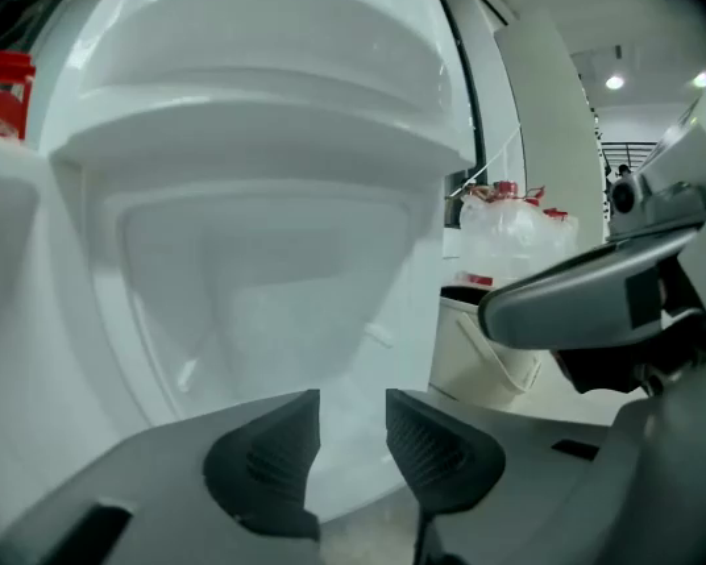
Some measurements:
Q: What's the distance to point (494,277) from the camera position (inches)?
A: 17.5 inches
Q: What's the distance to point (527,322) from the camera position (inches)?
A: 2.6 inches
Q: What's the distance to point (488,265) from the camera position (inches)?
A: 18.0 inches
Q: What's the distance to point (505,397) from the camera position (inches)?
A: 10.8 inches
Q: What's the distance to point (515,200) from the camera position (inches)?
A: 16.9 inches
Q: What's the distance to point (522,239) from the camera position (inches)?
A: 15.9 inches
